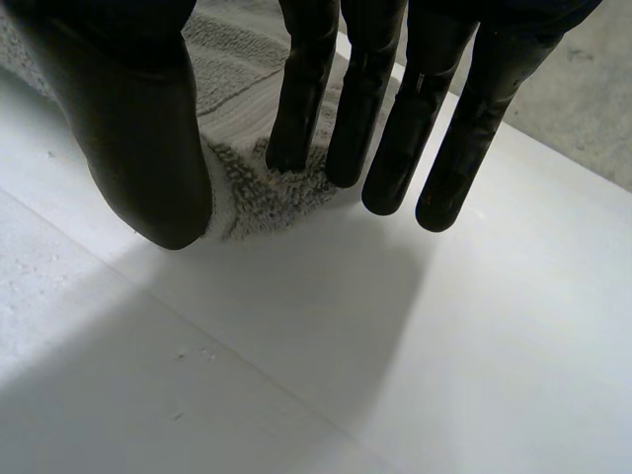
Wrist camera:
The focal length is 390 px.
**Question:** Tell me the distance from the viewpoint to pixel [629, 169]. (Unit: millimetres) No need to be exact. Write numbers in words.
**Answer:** Five hundred eleven millimetres

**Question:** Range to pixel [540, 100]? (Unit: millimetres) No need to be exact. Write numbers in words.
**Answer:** Five hundred sixteen millimetres

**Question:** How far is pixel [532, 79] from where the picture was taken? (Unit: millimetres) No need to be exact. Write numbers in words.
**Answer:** Five hundred eight millimetres

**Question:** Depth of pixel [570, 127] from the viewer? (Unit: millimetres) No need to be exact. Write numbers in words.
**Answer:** Five hundred seventeen millimetres

